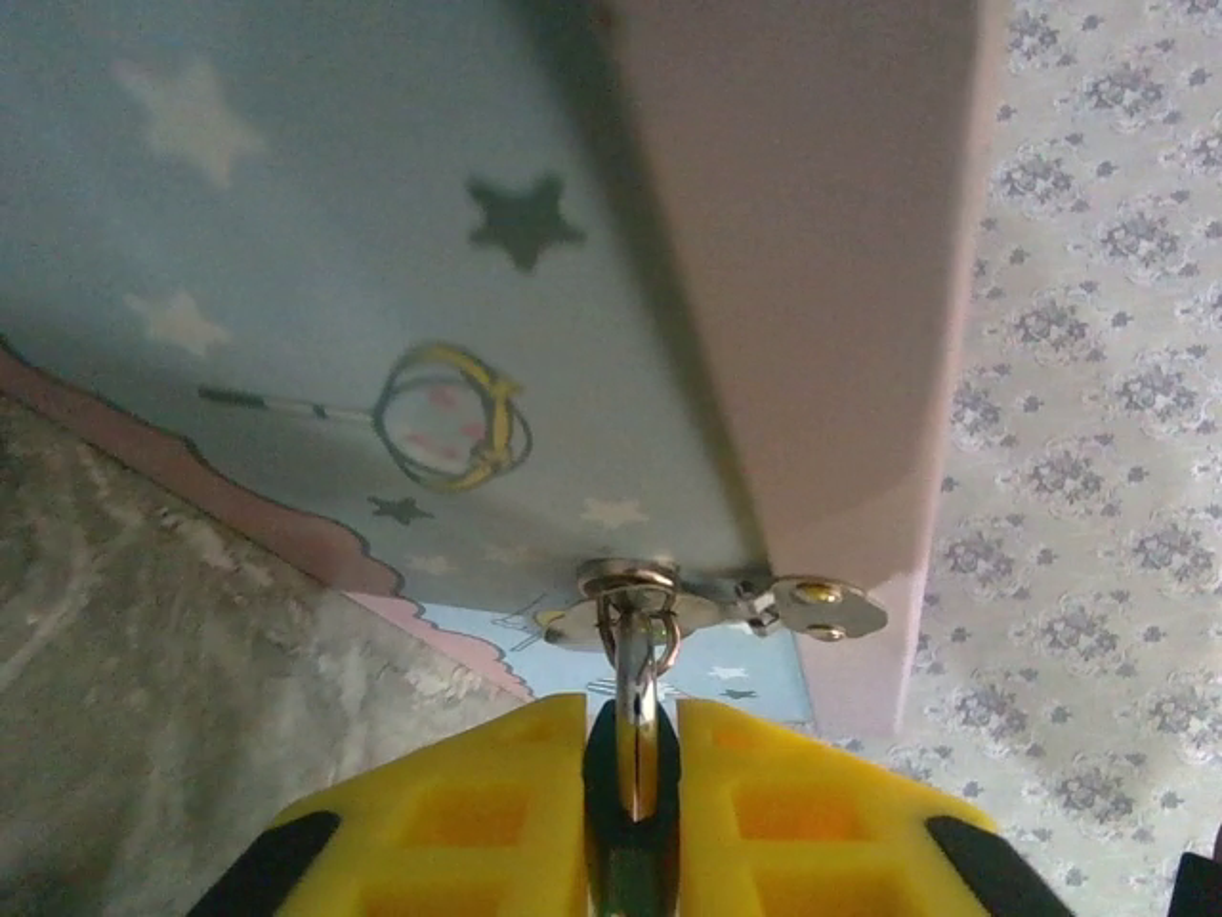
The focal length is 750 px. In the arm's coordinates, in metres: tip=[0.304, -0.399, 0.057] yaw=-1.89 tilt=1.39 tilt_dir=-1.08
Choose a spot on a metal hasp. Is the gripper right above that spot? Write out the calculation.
Metal hasp: at (631, 616)
Spot straight below the gripper: (352, 739)
Error right in the image ≈ -0.015 m (as if seen from straight overhead; perspective puts the point's pixel right of the landing spot)
Error up in the image ≈ 0.014 m
Image right, in the arm's axes = (cos(yaw), sin(yaw)) = (cos(-1.89), sin(-1.89)) = (-0.314, -0.949)
Image up, in the arm's axes = (-sin(yaw), cos(yaw)) = (0.949, -0.314)
Move = error right × image right + error up × image up = -0.015 × (-0.314, -0.949) + 0.014 × (0.949, -0.314) = (0.018, 0.010) m
New position = tip + move = (0.304, -0.399) + (0.018, 0.010) = (0.322, -0.389) m
Distance to move = √(0.018² + 0.010²) = 0.021 m
Lined up (within 0.02 m)? 0.021 ≥ 0.02, so no
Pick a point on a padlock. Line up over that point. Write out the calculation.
Padlock: at (631, 774)
Spot straight below the gripper: (352, 739)
Error right in the image ≈ -0.016 m (as if seen from straight overhead; perspective puts the point's pixel right of the landing spot)
Error up in the image ≈ -0.002 m
Image right, in the arm's axes = (cos(yaw), sin(yaw)) = (cos(-1.89), sin(-1.89)) = (-0.314, -0.949)
Image up, in the arm's axes = (-sin(yaw), cos(yaw)) = (0.949, -0.314)
Move = error right × image right + error up × image up = -0.016 × (-0.314, -0.949) + (-0.002) × (0.949, -0.314) = (0.003, 0.016) m
New position = tip + move = (0.304, -0.399) + (0.003, 0.016) = (0.307, -0.383) m
Distance to move = √(0.003² + 0.016²) = 0.016 m
Lined up before moving (within 0.02 m)? 0.016 < 0.02, so yes
